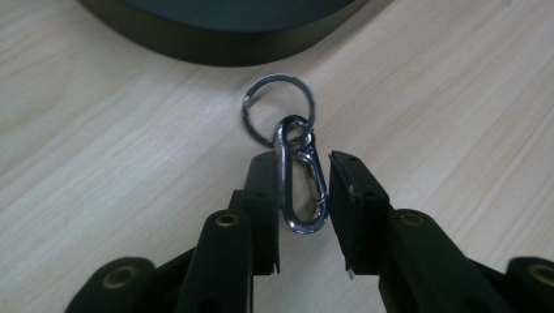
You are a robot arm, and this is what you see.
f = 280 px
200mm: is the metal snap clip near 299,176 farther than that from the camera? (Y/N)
N
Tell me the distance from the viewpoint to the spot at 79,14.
108mm
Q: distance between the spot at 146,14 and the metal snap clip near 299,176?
75mm
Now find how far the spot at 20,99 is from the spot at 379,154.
146mm
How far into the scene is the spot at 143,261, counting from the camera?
60mm
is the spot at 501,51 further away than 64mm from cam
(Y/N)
Y
